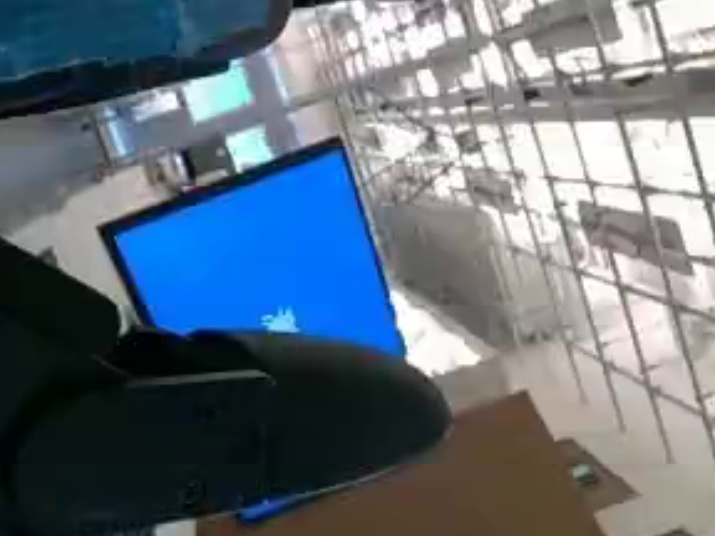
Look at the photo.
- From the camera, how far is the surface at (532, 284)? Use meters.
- It's about 6.099 meters away.
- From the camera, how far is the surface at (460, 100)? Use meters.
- It's about 6.092 meters away.
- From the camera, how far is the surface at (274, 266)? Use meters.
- It's about 1.340 meters away.
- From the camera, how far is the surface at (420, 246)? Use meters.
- It's about 6.316 meters away.
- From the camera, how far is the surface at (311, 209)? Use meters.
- It's about 1.332 meters away.
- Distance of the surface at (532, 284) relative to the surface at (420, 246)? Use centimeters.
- Straight line: 74.3 centimeters.
